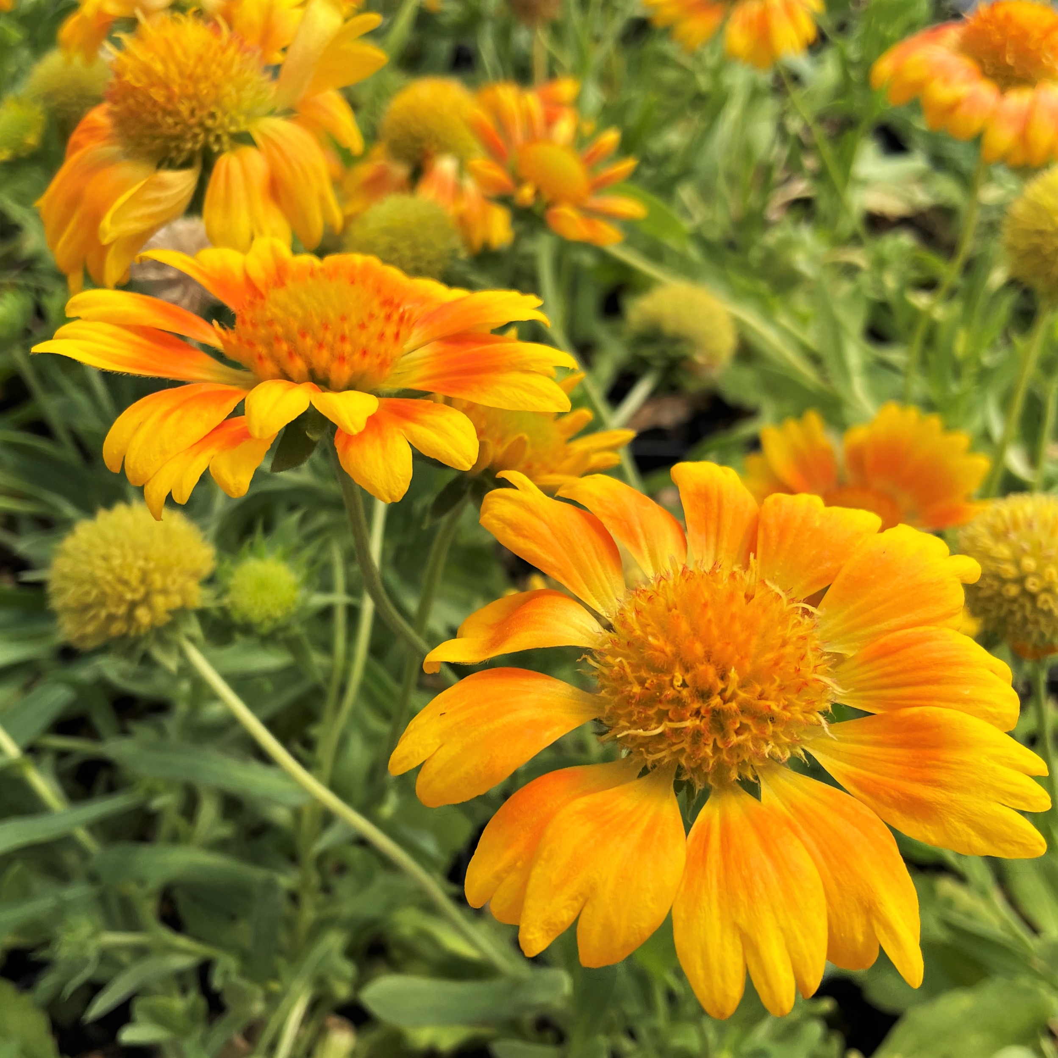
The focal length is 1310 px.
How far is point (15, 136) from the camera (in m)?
0.236
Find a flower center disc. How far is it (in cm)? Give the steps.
Location: (713, 673)
Edge pixels: (592, 662), (831, 686)
Apparent size = √((831 − 592)² + (686 − 662)²) = 240 px
True size ≈ 2.8 cm
Distance = focal length × true size ÷ apparent size = 1310 × 2.8 ÷ 240 = 15.3 cm
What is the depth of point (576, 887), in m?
0.136
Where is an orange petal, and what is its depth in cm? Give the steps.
Location: (939, 779)
Edge pixels: (812, 739), (1043, 810)
Apparent size = √((1043 − 812)² + (810 − 739)²) = 242 px
True size ≈ 2.7 cm
Distance = focal length × true size ÷ apparent size = 1310 × 2.7 ÷ 242 = 14.6 cm
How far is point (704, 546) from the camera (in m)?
0.174
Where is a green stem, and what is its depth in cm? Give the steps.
Location: (342, 807)
Edge pixels: (180, 642), (510, 969)
Apparent size = √((510 − 180)² + (969 − 642)²) = 465 px
True size ≈ 6.5 cm
Distance = focal length × true size ÷ apparent size = 1310 × 6.5 ÷ 465 = 18.3 cm
